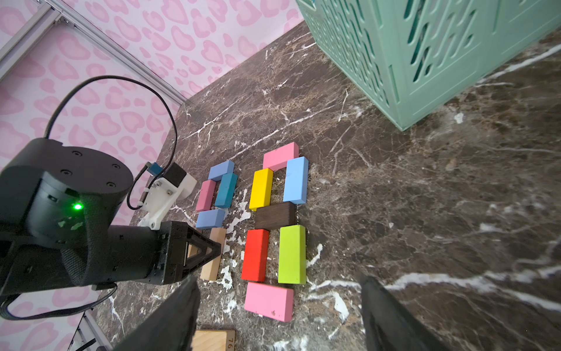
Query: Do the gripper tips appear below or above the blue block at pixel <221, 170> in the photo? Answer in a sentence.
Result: In the photo, the gripper tips are below the blue block at pixel <221, 170>.
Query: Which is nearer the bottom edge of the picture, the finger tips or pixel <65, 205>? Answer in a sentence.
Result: The finger tips are closer to the bottom edge than pixel <65, 205>.
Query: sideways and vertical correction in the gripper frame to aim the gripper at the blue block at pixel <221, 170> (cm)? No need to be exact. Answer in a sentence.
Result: The alignment correction needed for the blue block at pixel <221, 170> in the tool frame is 12 cm left and 8 cm down.
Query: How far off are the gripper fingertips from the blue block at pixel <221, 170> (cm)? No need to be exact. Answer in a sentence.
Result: The blue block at pixel <221, 170> is located 33 cm from the end effector's fingertips.
